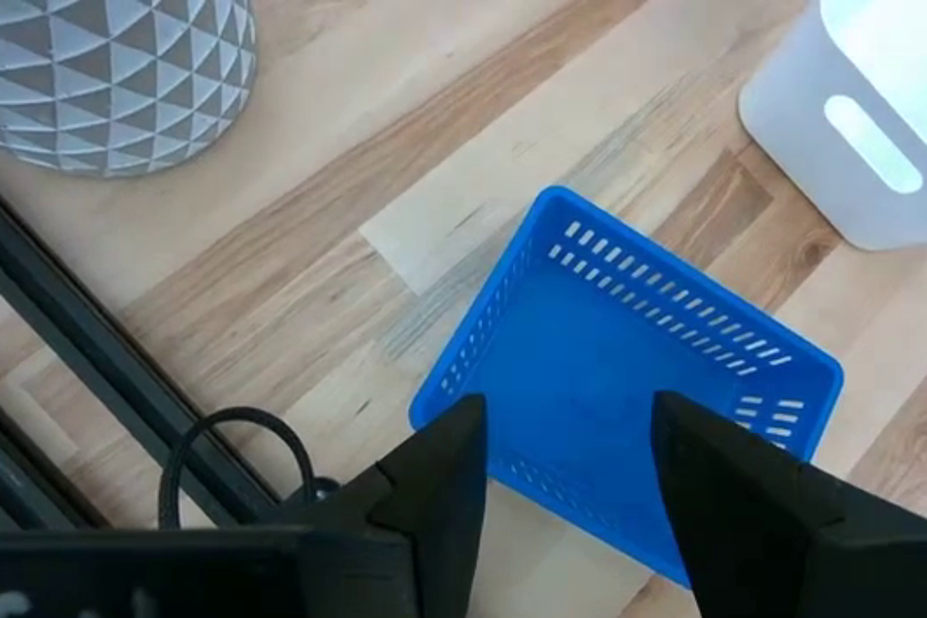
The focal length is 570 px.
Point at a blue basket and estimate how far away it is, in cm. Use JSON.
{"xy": [599, 325], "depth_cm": 28.4}
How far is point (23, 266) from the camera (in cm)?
22.6
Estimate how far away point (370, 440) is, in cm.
25.7
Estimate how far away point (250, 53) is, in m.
0.25
